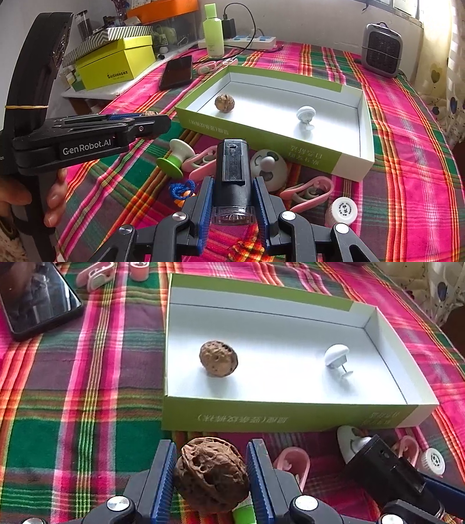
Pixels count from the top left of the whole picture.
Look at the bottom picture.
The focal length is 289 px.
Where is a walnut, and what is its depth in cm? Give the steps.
Location: (219, 358)
Opposite edges: (206, 341), (229, 374)
Apparent size = √((229 − 206)² + (374 − 341)²) = 40 px
True size ≈ 3.0 cm
Depth = focal length × true size / apparent size = 289 × 3.0 / 40 = 21.7 cm
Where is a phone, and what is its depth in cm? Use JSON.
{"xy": [35, 293], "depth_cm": 24.5}
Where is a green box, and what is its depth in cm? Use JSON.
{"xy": [286, 417], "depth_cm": 18.4}
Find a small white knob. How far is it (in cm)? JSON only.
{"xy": [336, 356], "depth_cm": 24.2}
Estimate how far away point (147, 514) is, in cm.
7.5
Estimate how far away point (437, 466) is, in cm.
17.6
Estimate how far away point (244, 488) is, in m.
0.104
